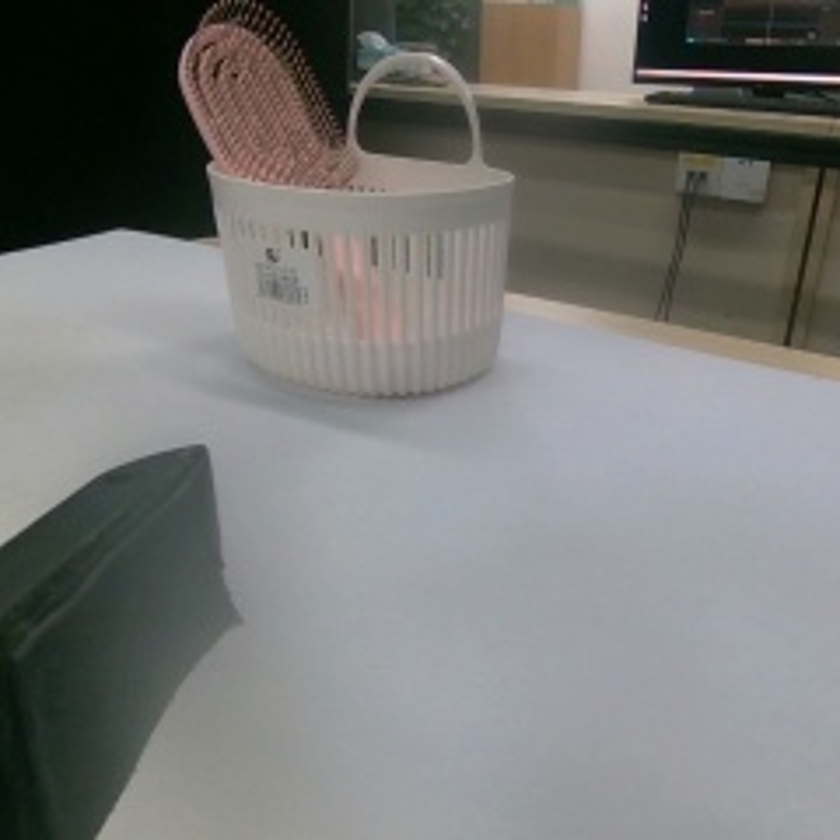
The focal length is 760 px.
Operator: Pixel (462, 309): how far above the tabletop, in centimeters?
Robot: 4.2 cm
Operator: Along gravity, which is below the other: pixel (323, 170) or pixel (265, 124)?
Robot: Pixel (323, 170)
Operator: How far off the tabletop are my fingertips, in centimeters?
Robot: 10.8 cm
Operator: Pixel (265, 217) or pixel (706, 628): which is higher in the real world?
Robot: Pixel (265, 217)
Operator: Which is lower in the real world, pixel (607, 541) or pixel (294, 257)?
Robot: Pixel (607, 541)
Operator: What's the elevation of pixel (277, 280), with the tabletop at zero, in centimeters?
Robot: 5.7 cm
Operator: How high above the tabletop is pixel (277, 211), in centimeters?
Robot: 9.0 cm
